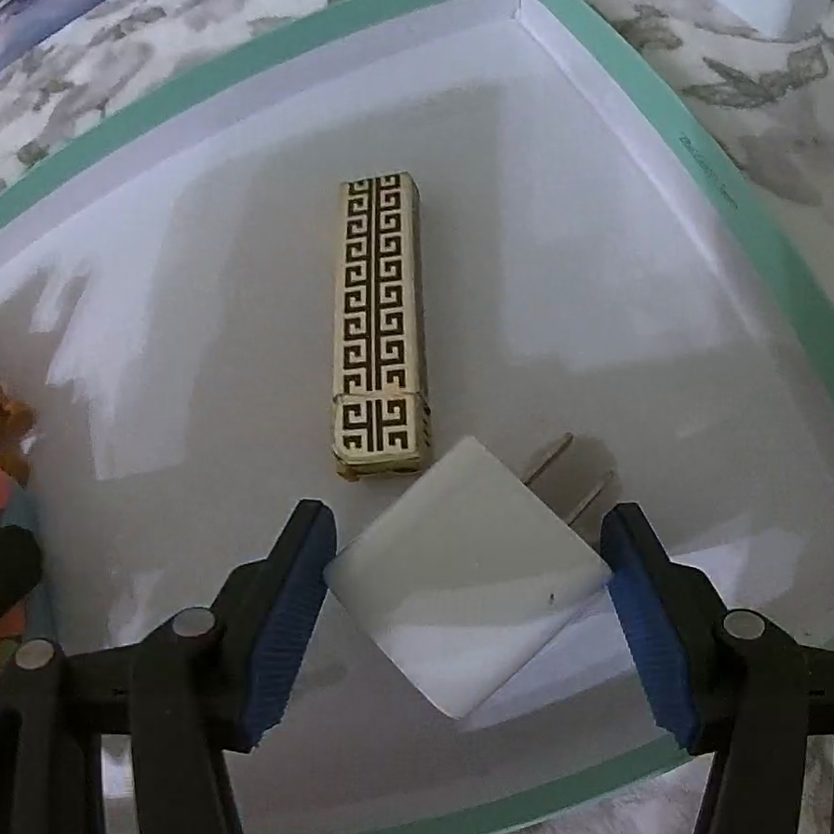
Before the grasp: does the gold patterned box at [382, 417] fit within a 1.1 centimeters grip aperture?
Nope
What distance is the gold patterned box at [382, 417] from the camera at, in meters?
0.126
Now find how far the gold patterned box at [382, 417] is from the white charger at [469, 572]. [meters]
0.042
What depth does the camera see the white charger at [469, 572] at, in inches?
3.9
